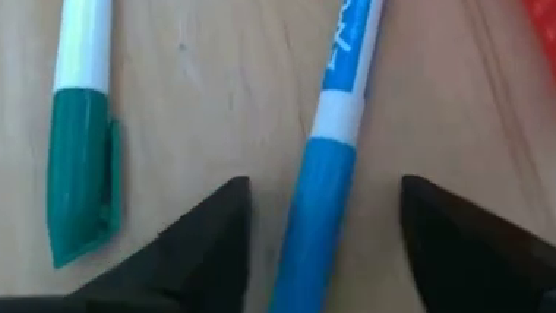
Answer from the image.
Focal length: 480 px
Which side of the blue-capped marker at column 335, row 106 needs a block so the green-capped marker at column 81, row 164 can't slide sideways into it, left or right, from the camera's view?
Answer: left
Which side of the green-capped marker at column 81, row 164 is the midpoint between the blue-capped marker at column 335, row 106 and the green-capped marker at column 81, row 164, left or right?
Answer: right
